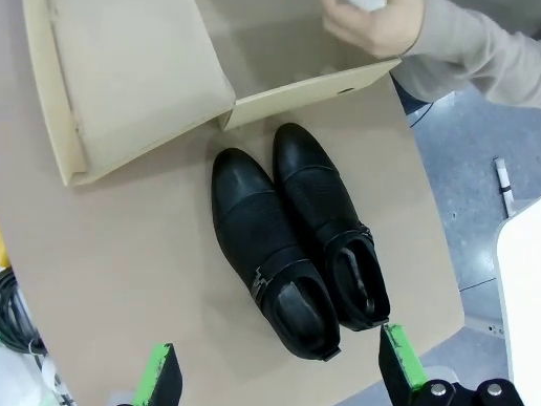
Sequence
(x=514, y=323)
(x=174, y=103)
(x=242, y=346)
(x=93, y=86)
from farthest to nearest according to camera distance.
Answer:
(x=514, y=323) → (x=242, y=346) → (x=93, y=86) → (x=174, y=103)

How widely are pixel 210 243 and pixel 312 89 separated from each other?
22.5 centimetres

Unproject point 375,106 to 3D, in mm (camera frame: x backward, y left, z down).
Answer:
(-535, -154, -143)

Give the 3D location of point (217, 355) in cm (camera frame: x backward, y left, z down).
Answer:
(-46.8, 7.0, 19.7)

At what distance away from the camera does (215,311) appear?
0.471 metres

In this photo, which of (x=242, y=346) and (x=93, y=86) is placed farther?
(x=242, y=346)

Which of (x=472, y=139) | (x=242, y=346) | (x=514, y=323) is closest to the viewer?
(x=242, y=346)

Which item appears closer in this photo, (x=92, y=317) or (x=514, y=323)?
(x=92, y=317)

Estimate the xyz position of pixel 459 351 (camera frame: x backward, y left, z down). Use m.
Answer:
(-1.552, -0.891, 0.698)

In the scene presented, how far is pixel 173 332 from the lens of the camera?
18.01 inches

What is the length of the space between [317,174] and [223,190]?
4.49 inches

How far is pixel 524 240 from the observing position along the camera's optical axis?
604 millimetres

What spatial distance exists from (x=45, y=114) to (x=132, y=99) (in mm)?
115

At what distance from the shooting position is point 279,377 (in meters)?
0.483

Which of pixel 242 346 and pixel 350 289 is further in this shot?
pixel 242 346

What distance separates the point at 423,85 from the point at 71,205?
0.618 m

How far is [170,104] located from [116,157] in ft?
0.326

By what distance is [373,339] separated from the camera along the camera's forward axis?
51.7cm

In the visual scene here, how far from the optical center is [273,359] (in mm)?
483

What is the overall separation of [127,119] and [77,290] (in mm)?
222

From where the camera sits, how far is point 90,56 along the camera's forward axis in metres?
0.416

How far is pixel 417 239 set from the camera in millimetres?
540

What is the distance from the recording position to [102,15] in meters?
0.403
